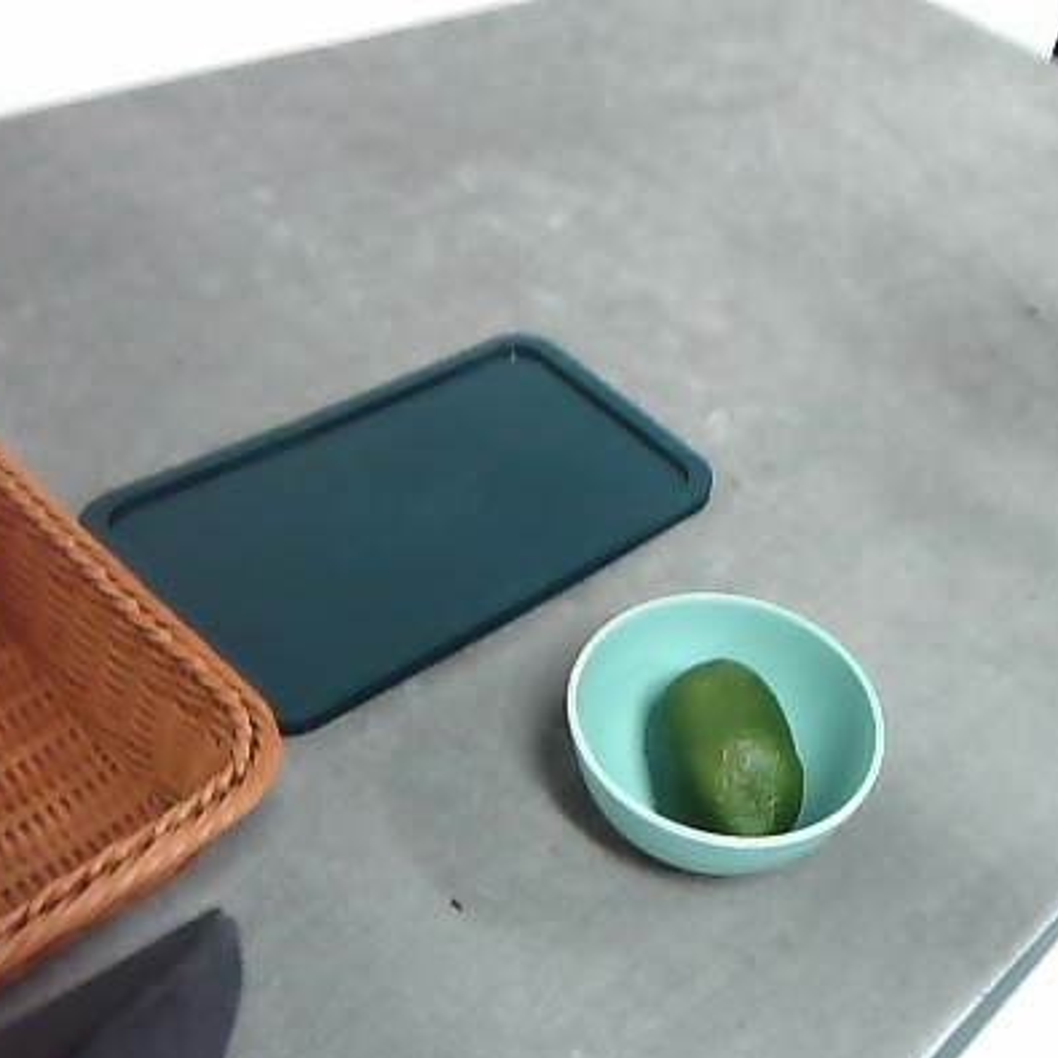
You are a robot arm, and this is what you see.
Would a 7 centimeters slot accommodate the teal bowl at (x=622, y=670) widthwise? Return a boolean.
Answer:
False
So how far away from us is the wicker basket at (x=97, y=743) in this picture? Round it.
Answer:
The depth is 46 centimeters.
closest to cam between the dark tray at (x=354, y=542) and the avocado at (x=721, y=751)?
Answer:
That would be the avocado.
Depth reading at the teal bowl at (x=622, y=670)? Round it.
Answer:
The camera is 49 centimeters from the teal bowl at (x=622, y=670).
